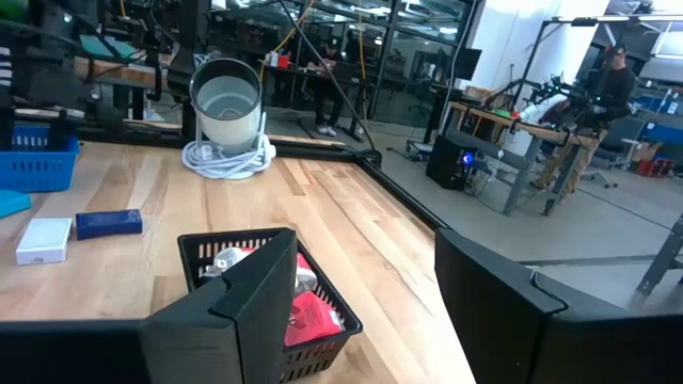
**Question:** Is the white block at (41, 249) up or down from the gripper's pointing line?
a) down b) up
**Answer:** a

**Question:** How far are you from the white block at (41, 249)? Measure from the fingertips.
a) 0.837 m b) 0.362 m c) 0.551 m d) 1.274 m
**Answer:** b

